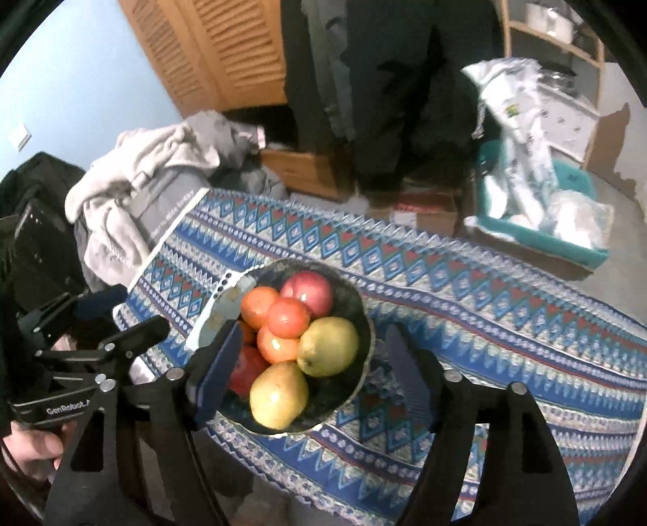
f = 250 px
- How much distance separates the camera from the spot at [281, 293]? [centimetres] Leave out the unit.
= 33.0
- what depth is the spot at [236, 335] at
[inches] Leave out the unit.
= 4.3
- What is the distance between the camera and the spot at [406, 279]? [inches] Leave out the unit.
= 13.1
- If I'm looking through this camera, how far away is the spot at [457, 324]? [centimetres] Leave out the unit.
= 27.1
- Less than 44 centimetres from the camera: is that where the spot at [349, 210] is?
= Nope.
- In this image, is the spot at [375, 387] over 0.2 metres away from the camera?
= Yep.
